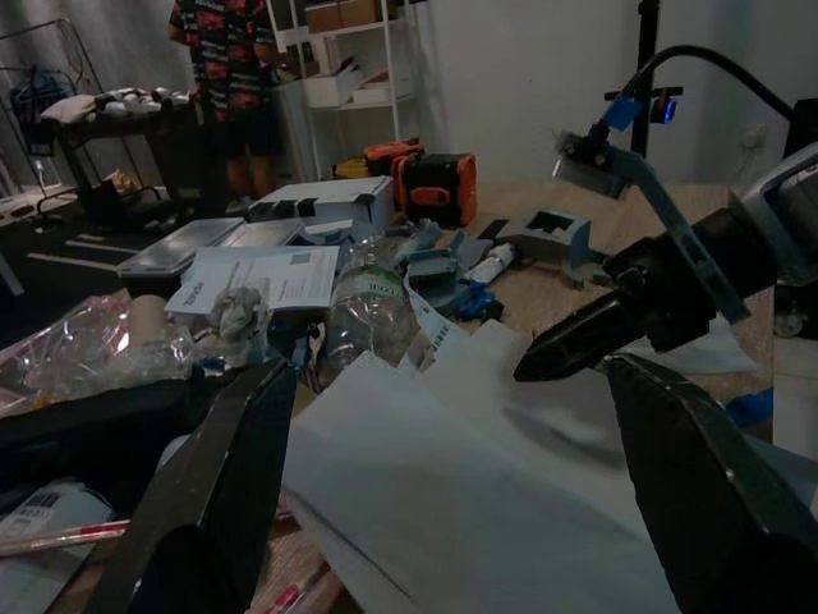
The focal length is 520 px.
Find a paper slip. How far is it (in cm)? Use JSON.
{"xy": [294, 275], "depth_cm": 45.2}
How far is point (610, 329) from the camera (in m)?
0.271
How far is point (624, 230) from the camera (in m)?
0.569
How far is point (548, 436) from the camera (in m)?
0.290
